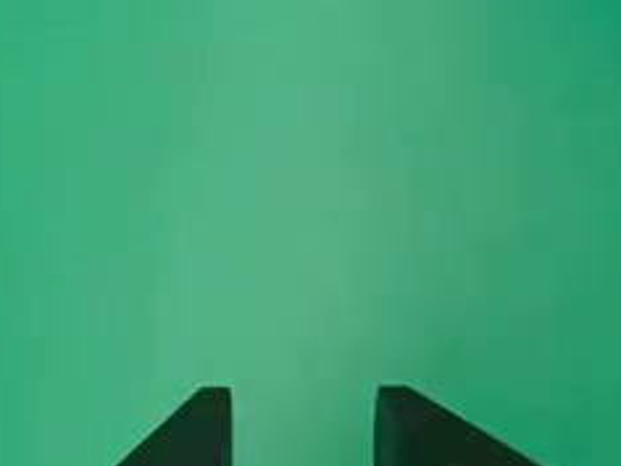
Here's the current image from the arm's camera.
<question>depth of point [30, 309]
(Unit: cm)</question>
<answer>22.9 centimetres</answer>
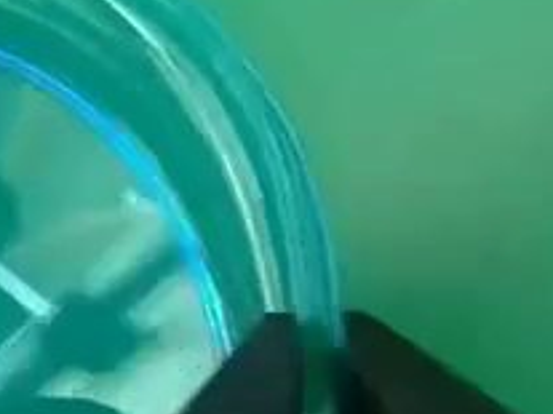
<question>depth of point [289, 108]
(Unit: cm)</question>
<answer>11.9 centimetres</answer>
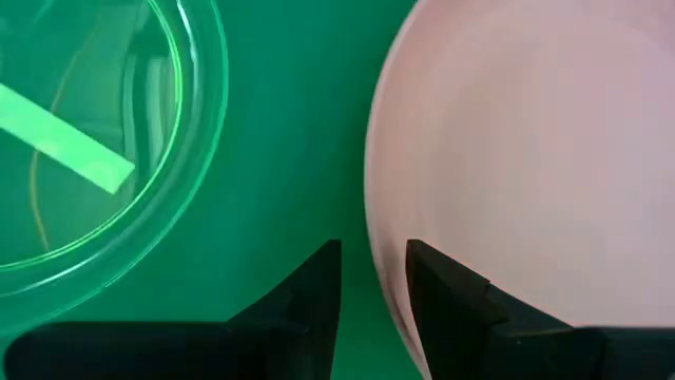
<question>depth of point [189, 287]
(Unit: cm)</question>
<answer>11.5 centimetres</answer>
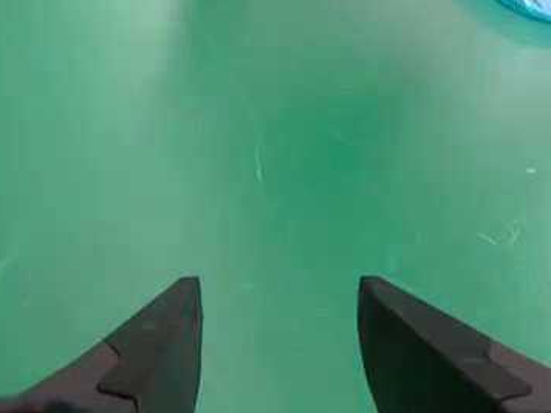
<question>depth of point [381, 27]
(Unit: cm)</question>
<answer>36.3 centimetres</answer>
